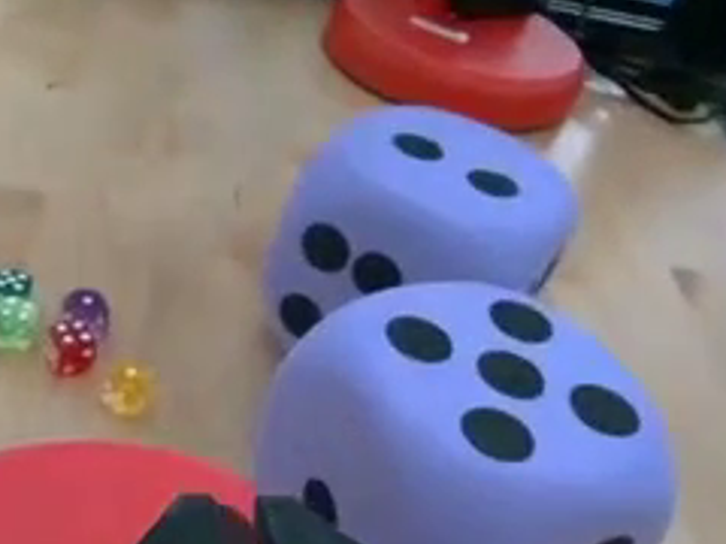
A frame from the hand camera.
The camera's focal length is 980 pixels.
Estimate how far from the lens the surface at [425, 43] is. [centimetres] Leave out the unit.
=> 55.4
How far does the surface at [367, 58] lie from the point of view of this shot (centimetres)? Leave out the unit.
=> 54.9
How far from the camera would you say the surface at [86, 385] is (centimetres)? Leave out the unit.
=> 31.3
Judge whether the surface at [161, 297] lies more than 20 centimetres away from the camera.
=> Yes.
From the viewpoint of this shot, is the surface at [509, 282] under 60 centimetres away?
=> Yes.
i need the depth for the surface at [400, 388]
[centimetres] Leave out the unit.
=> 23.6
